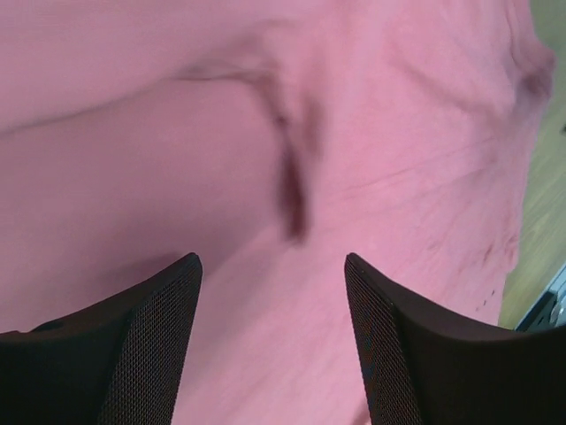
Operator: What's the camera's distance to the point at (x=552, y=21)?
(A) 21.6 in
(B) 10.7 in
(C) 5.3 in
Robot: B
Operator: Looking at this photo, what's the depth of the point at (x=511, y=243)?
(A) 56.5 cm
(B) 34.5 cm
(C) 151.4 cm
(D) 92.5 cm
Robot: B
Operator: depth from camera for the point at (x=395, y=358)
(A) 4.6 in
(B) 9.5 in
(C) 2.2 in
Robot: C
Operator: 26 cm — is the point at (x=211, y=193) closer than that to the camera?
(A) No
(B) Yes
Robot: B
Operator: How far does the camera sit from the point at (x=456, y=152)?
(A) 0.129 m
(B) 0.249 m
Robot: B
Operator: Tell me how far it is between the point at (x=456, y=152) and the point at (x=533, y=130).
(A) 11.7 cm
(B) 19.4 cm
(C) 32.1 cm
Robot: A
